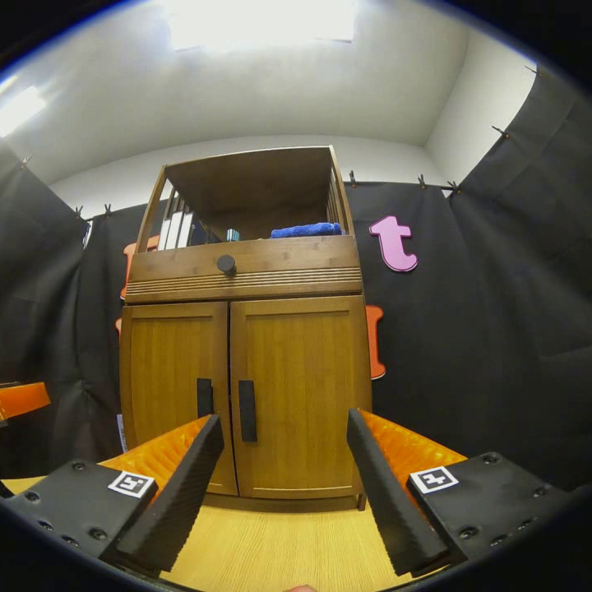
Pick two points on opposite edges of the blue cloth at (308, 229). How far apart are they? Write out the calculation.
Physical size ≈ 17.4 cm
Edges: (271, 231), (339, 228)
Size in pixels = sqrt((339 - 271)^2 + (231 - 228)^2) = 68 px
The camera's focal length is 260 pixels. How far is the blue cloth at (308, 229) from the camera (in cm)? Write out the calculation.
Depth = focal length * physical size / size in pixels = 260 * 17.4 / 68 = 66.5 cm
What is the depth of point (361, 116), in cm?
187.3
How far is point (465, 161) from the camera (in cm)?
158.0
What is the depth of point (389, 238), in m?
1.063
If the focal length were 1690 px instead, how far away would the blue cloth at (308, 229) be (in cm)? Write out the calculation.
Depth = focal length * physical size / size in pixels = 1690 * 17.4 / 68 = 432.4 cm
